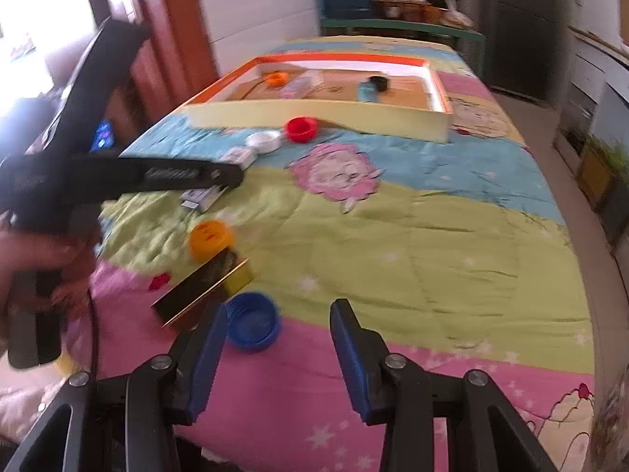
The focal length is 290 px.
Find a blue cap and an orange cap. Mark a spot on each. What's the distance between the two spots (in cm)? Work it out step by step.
Blue cap: at (251, 311), depth: about 14.8 cm
Orange cap: at (209, 238), depth: about 18.1 cm
Difference across the image: about 4.9 cm
Depth difference = 18.1 - 14.8 = 3.3 cm
Distance = sqrt(difference across the image^2 + depth difference^2) = sqrt(4.9^2 + 3.3^2) = 5.9 cm
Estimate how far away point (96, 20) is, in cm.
37.6
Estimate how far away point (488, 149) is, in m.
0.225
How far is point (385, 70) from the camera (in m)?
0.388
